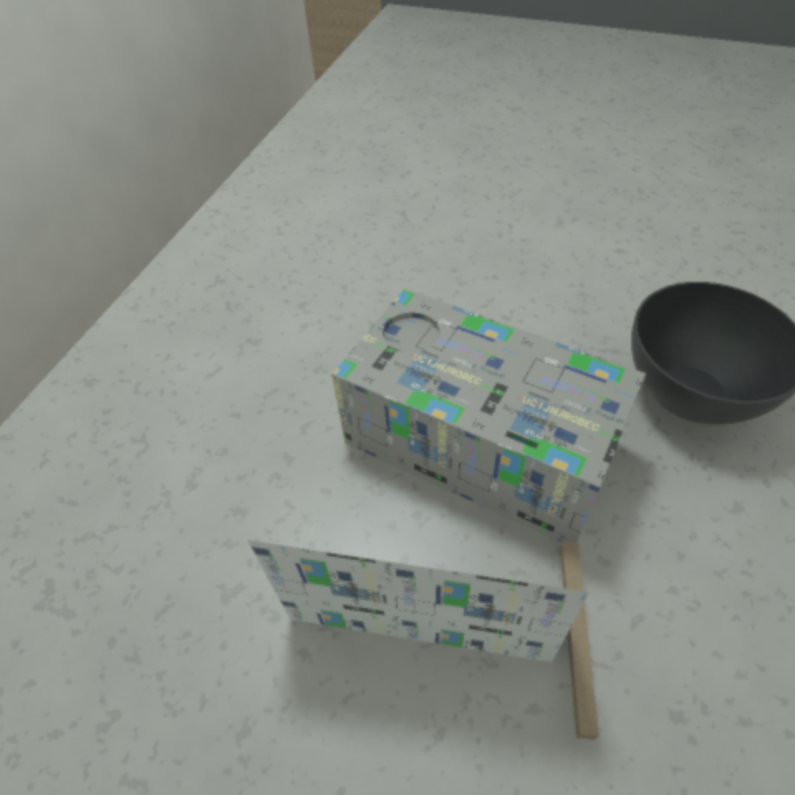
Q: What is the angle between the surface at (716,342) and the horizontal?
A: 54 degrees
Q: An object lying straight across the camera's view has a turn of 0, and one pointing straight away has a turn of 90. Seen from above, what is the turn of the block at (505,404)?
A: 30 degrees
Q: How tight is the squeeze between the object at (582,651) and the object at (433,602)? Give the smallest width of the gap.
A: 0.6 centimetres
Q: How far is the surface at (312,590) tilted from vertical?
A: 0 degrees
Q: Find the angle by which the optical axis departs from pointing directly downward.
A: 39 degrees
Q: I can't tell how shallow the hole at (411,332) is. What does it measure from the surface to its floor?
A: 0.5 centimetres
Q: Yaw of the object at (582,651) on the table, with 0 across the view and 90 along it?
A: 85 degrees
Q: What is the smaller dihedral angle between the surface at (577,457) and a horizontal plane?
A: 0 degrees
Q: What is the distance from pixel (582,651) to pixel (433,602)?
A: 10.0 centimetres
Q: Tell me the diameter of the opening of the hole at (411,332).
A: 3.8 centimetres
